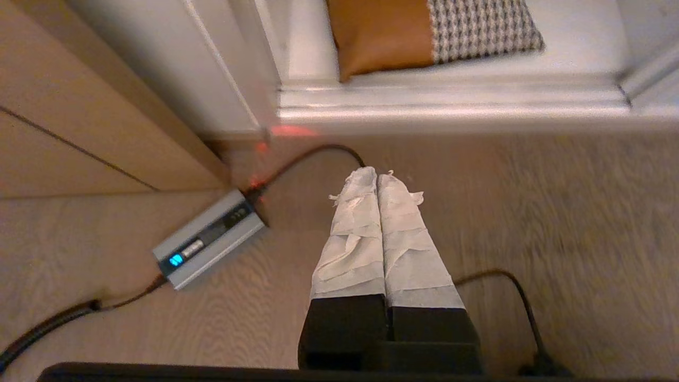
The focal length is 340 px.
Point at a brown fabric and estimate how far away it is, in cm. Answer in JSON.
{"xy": [380, 27], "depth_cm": 65.7}
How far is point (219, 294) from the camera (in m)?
0.713
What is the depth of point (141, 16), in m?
0.429
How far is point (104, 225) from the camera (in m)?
0.760
